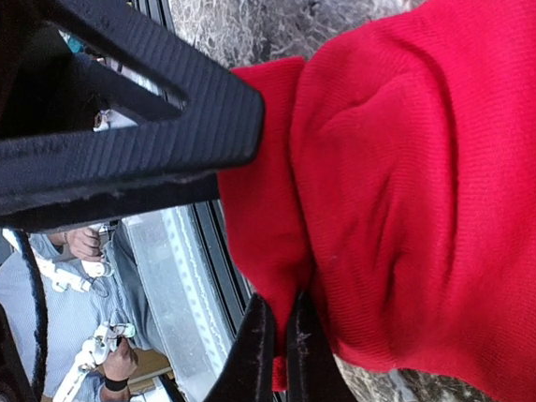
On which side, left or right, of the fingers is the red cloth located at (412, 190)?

Pretty sure it's right.

